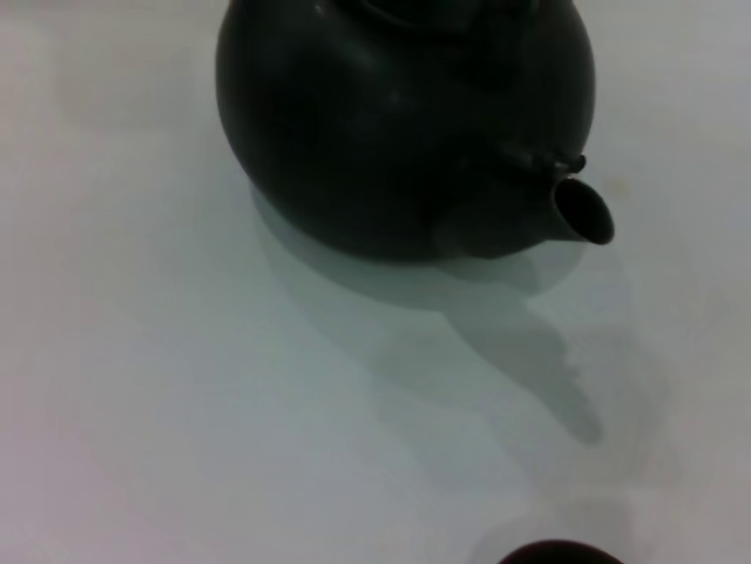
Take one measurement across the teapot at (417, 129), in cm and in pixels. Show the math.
Physical size ≈ 12.0 cm
Opposite edges: (224, 129), (589, 129)
Apparent size = 589 − 224 = 365 px
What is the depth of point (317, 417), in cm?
22.3
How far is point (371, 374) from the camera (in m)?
0.236
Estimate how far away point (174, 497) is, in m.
0.201
